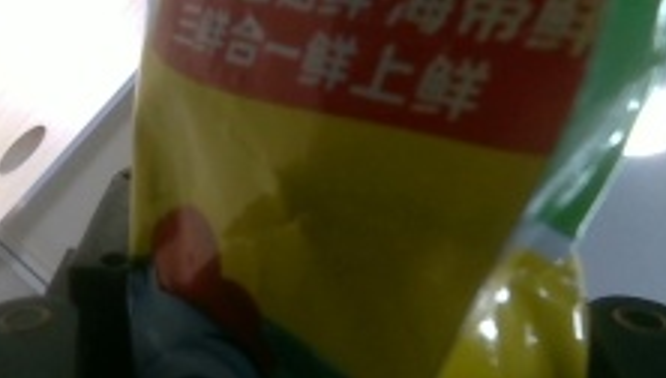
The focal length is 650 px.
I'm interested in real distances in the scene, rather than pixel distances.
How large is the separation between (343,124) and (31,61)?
0.411 m

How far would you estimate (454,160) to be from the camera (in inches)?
2.27

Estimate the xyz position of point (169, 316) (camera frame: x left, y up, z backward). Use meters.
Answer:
(0.018, -0.014, -0.069)

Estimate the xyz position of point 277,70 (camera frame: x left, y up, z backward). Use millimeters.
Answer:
(5, 11, -60)

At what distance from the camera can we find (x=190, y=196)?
2.64 inches

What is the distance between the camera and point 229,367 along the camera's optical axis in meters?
0.065

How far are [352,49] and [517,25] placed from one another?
0.043 feet

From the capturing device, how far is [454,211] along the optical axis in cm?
5.9

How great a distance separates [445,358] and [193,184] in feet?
0.097

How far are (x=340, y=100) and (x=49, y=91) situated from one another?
1.554 feet

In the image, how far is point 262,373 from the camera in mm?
64

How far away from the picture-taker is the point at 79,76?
1.656 feet

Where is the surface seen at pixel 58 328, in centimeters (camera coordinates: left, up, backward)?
(3.0, -1.5, -6.8)

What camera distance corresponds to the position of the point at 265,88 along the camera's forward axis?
60mm

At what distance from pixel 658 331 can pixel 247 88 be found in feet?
0.170

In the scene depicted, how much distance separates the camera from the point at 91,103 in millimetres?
589

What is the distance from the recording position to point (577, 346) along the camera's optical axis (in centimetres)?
6.7

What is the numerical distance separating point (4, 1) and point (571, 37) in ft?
1.138
